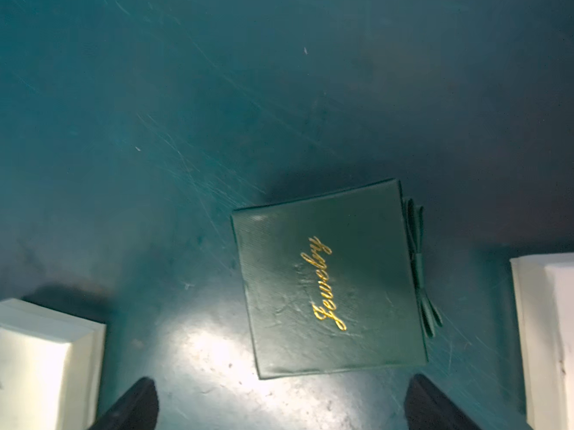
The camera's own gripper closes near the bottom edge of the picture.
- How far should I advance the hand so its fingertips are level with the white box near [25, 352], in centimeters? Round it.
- 7 centimeters
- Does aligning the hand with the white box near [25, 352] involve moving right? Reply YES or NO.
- NO
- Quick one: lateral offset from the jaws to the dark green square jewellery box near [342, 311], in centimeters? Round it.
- 3 centimeters to the right
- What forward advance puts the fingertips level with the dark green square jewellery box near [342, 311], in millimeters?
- 52 millimeters
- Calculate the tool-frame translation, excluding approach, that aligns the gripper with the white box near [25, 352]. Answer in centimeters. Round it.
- 16 centimeters to the left, 5 centimeters down
